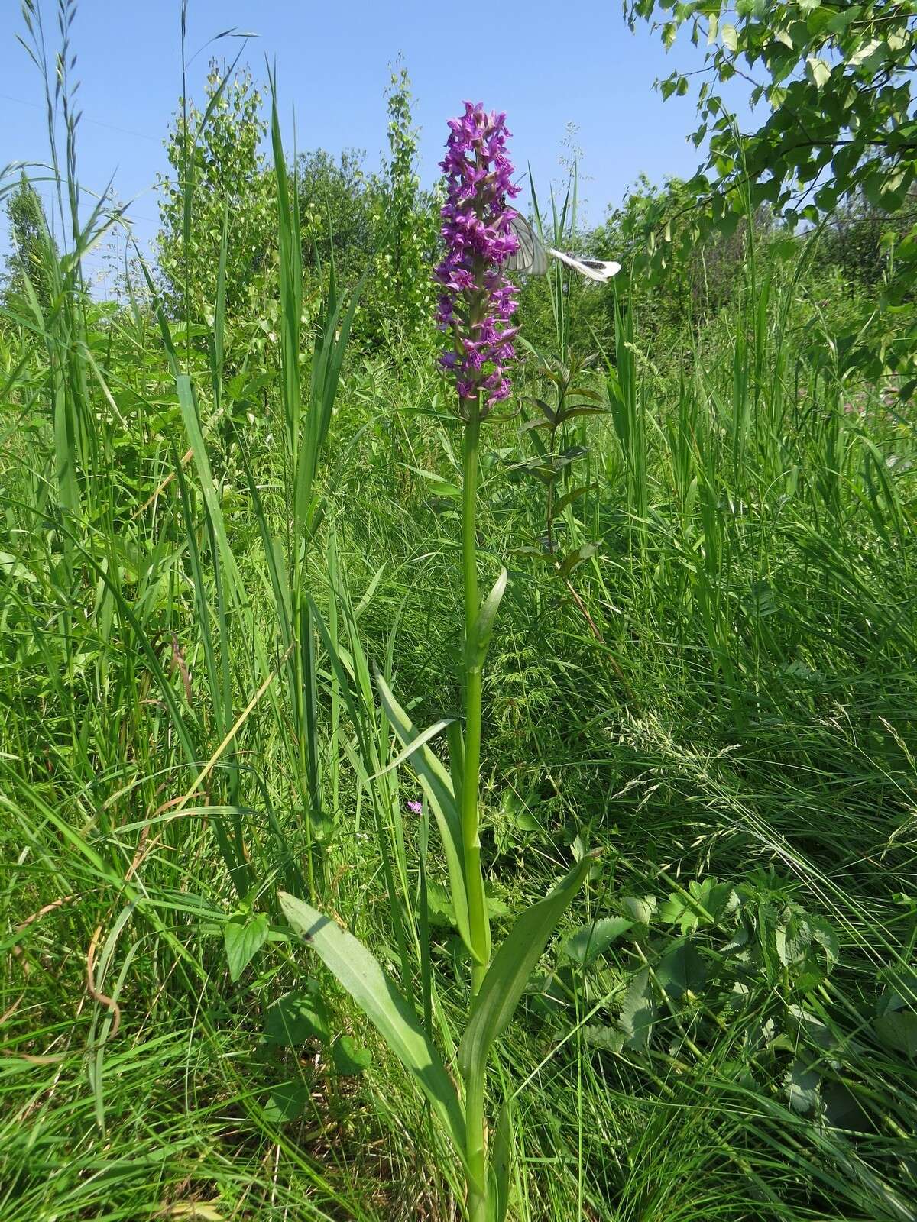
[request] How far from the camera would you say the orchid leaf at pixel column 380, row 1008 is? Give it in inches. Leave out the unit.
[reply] 16.1
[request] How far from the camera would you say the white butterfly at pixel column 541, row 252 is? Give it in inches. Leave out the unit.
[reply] 21.9
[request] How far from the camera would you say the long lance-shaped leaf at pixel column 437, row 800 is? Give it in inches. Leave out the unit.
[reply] 17.5
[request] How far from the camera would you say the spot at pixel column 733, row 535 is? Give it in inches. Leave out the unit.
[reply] 26.0
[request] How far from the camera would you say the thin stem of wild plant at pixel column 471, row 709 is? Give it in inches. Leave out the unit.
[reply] 16.9
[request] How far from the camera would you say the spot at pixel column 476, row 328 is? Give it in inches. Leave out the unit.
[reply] 18.4
